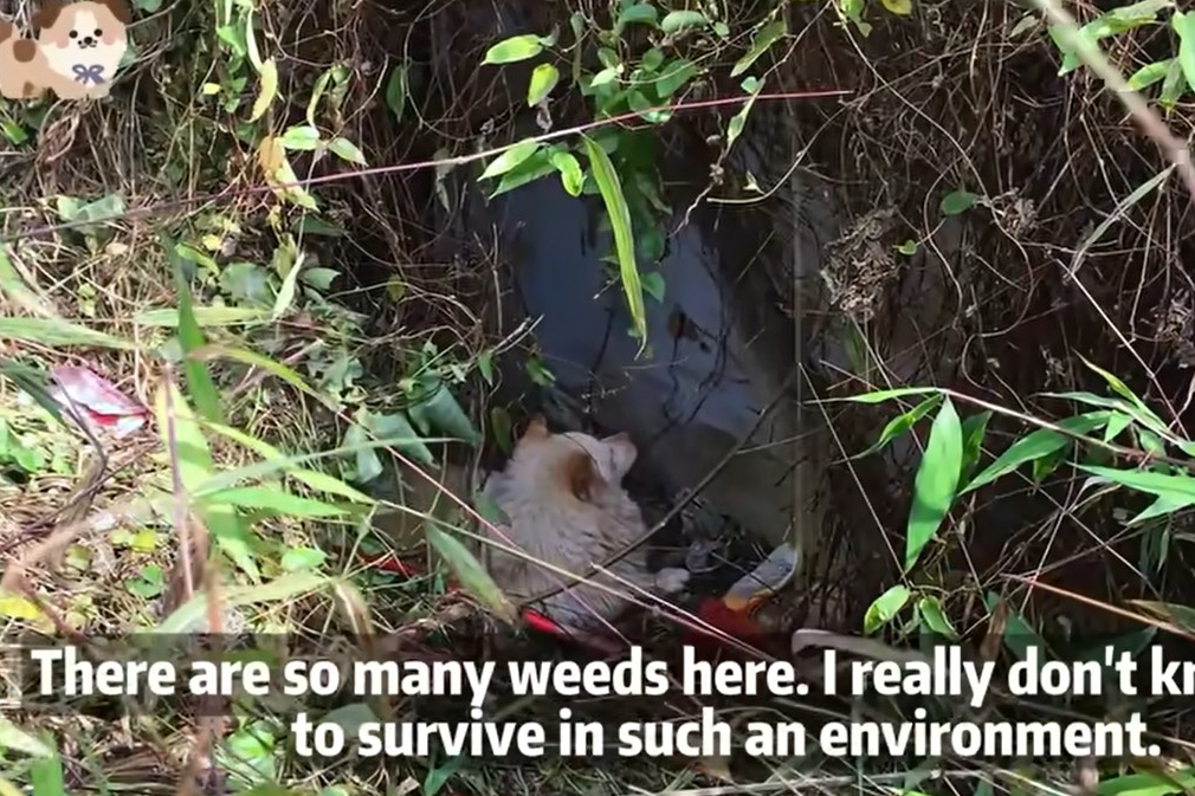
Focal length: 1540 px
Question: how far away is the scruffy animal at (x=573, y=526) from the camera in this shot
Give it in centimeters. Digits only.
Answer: 196

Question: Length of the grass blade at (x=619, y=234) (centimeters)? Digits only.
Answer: 24

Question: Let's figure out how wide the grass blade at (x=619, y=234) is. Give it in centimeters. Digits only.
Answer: 2

